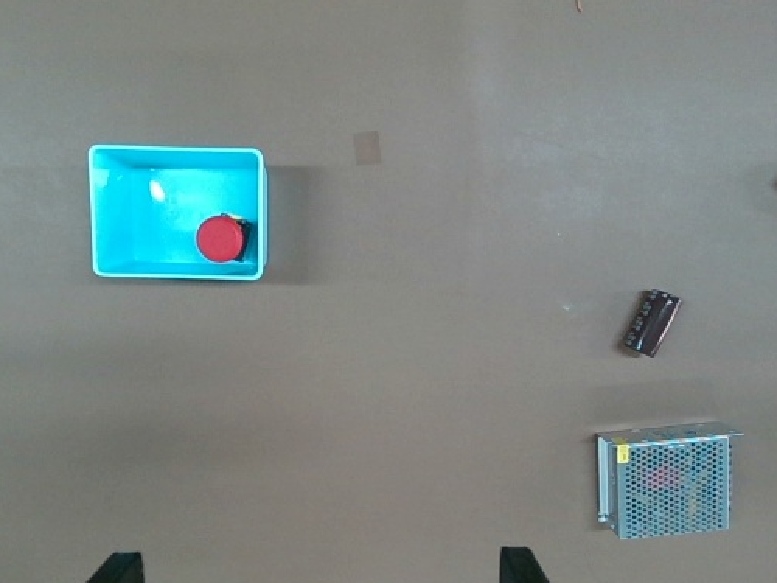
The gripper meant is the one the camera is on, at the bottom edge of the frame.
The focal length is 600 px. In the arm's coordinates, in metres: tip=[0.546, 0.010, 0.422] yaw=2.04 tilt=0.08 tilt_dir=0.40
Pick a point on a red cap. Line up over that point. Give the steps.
Red cap: pixel (219, 235)
Spot straight below the gripper: (355, 327)
Gap right in the image: about -0.109 m
Gap up in the image: about 0.091 m
Image right, in the arm's axes = (cos(yaw), sin(yaw)) = (cos(2.04), sin(2.04)) = (-0.452, 0.892)
Image up, in the arm's axes = (-sin(yaw), cos(yaw)) = (-0.892, -0.452)
Move = gap right * image right + gap up * image up = -0.109 * (-0.452, 0.892) + 0.091 * (-0.892, -0.452) = (-0.032, -0.138) m
New position = tip + move = (0.546, 0.010) + (-0.032, -0.138) = (0.514, -0.128) m
Distance to move = sqrt((-0.032)^2 + (-0.138)^2) = 0.142 m
Lined up before the move (within 0.02 m)? 0.142 >= 0.02, so no
